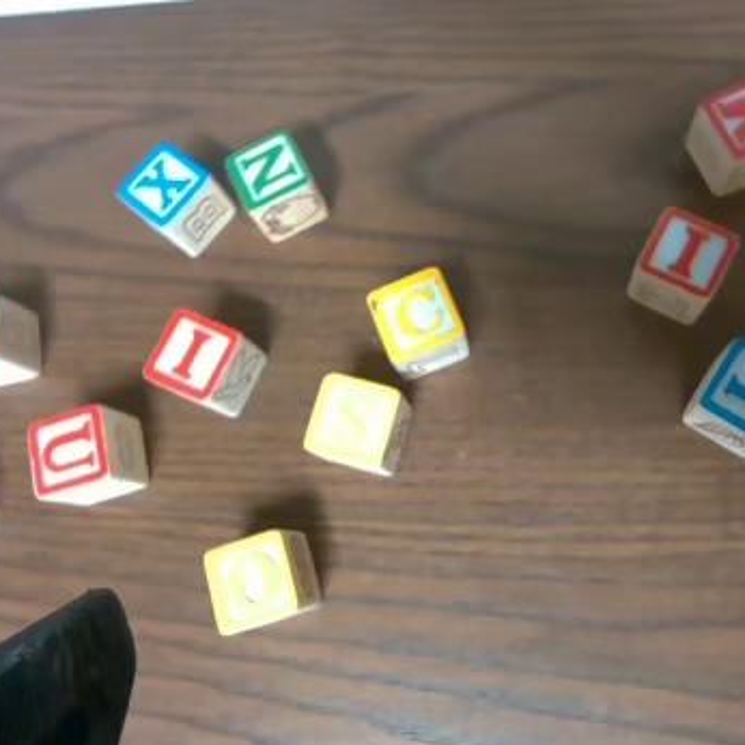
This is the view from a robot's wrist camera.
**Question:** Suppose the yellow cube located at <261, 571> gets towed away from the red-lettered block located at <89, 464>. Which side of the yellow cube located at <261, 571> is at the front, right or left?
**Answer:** Right

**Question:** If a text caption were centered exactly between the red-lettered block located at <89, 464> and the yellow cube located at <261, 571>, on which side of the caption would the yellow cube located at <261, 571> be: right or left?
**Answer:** Right

